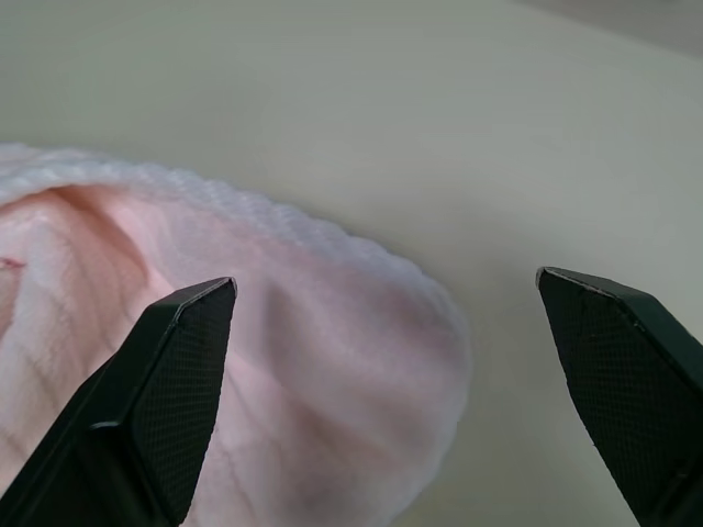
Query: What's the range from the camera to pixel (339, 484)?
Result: around 11.0 centimetres
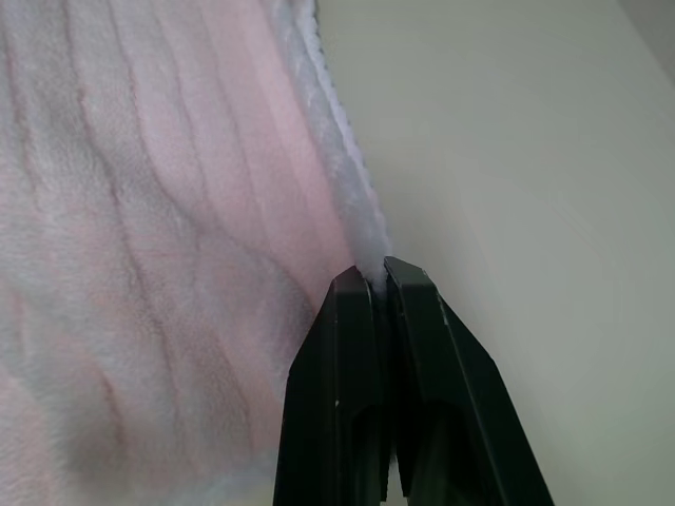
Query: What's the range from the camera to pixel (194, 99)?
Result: around 11.1 centimetres
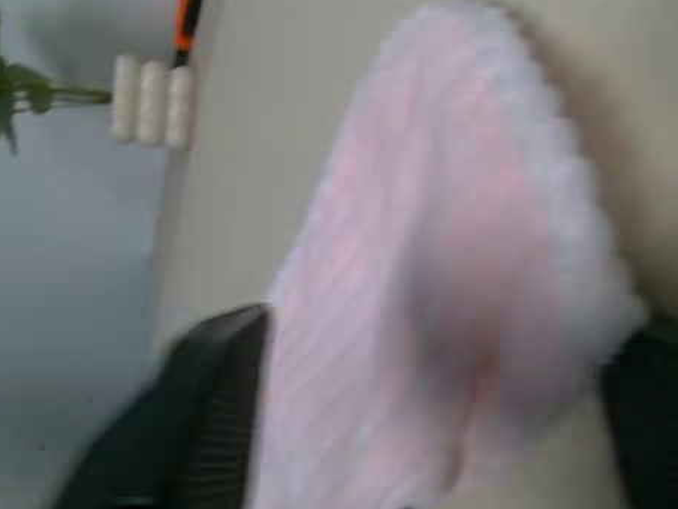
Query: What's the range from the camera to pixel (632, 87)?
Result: around 9.0 centimetres
